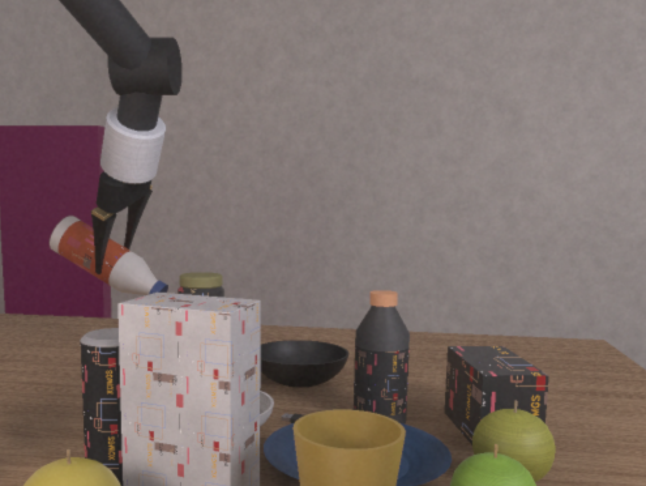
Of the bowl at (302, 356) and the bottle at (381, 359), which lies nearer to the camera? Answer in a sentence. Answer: The bottle is nearer.
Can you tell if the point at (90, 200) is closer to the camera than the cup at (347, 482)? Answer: No.
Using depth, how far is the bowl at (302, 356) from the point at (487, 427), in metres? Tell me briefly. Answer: Roughly 0.39 m.
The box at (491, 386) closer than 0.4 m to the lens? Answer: No.
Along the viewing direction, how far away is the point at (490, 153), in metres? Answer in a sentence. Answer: Its depth is about 2.88 m.
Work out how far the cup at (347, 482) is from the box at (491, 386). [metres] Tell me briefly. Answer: approx 0.26 m
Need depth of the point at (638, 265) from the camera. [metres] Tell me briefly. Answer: Maybe 2.67 m.
